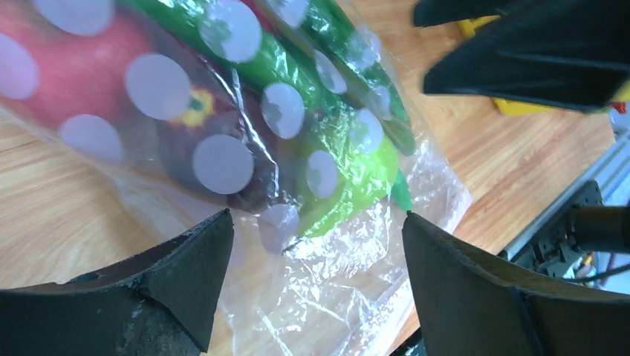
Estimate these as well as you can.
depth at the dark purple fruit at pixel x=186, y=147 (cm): 13.7
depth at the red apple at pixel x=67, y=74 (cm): 12.1
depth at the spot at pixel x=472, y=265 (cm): 8.8
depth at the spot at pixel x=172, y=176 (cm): 13.8
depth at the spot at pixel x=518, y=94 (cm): 15.1
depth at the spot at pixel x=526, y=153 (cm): 41.8
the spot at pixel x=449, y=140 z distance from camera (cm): 34.3
